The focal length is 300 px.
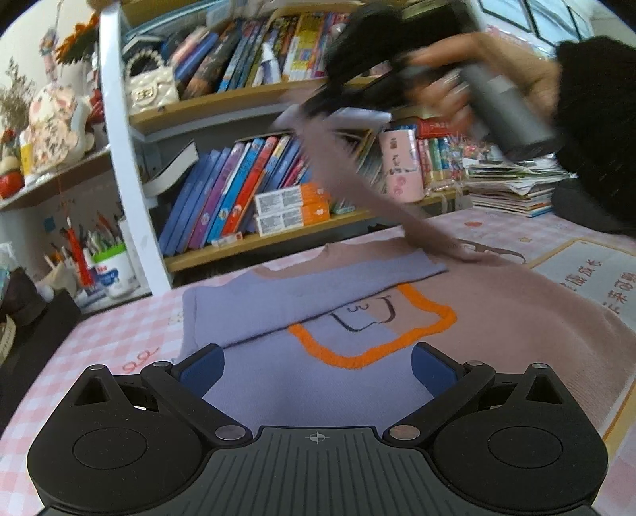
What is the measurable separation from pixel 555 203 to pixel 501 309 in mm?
475

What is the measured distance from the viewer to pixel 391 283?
324mm

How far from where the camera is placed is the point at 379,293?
0.316 meters

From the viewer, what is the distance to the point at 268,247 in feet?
1.939

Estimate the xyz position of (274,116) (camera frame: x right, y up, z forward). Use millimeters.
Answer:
(-102, 360, 605)

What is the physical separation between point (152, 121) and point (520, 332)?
0.628 m

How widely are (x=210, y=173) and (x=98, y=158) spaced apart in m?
0.251

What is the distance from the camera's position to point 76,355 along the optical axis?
0.310 m

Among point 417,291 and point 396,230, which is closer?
point 417,291

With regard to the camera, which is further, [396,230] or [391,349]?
[396,230]

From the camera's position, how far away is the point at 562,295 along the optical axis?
19.8 cm

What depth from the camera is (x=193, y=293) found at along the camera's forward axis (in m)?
0.383

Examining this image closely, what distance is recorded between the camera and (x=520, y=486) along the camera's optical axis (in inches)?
1.37

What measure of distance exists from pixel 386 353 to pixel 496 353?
85 millimetres

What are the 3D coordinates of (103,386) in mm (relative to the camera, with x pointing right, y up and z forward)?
(-65, -34, 68)

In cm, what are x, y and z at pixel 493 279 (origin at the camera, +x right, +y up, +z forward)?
(19.2, -0.6, 28.7)

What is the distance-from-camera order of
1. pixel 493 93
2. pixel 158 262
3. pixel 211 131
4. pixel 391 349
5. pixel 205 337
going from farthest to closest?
1. pixel 211 131
2. pixel 158 262
3. pixel 205 337
4. pixel 391 349
5. pixel 493 93

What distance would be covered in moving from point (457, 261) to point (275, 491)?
364mm

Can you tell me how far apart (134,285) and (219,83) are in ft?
1.497

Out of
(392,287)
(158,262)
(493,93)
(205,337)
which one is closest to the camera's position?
(493,93)

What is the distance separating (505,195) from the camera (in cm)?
54.5

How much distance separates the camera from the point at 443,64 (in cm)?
15.7

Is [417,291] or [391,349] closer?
[391,349]
